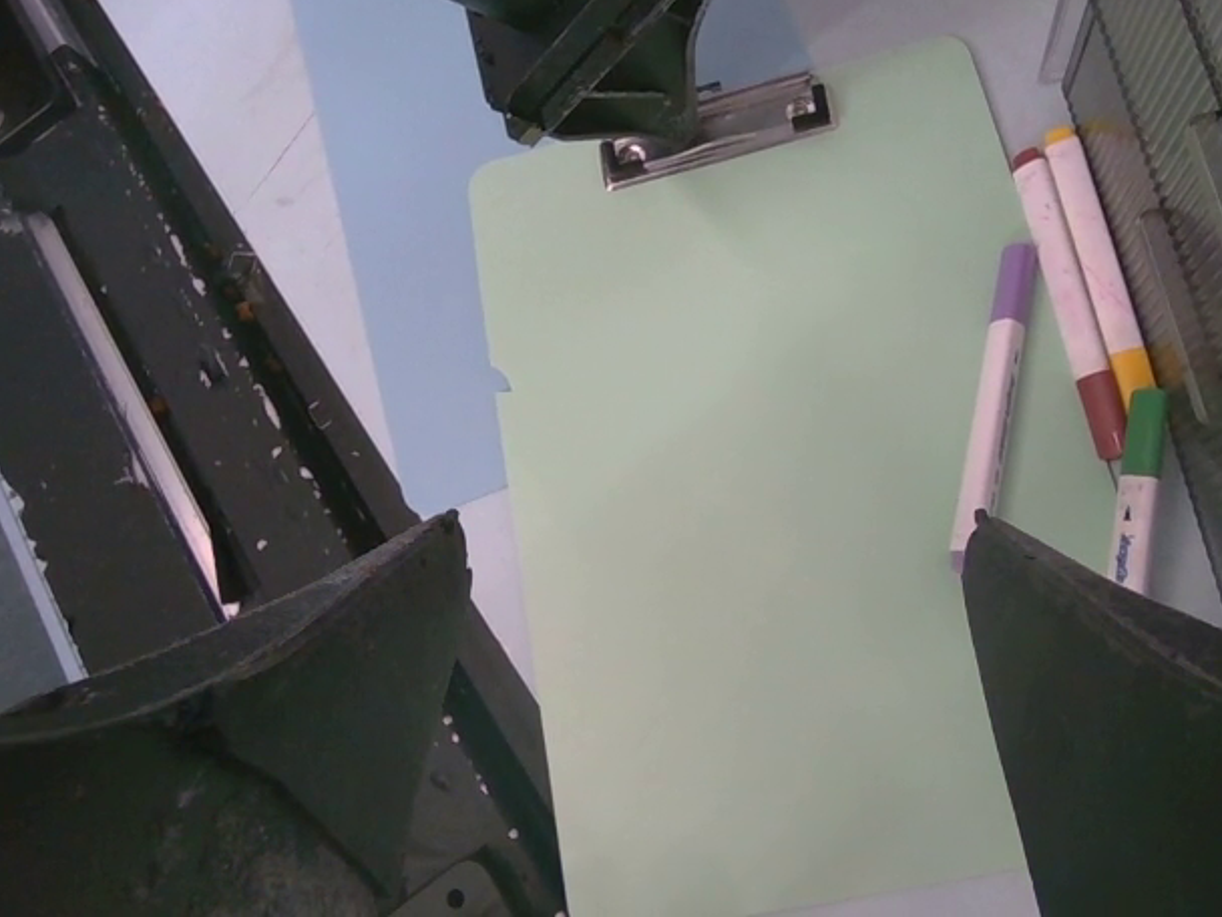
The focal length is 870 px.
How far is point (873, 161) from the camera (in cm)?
35.0
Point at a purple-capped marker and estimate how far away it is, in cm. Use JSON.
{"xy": [1013, 292], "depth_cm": 31.8}
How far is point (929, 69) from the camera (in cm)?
35.6
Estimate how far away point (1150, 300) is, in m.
0.30
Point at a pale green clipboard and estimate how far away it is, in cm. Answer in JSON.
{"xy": [736, 308], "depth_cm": 34.4}
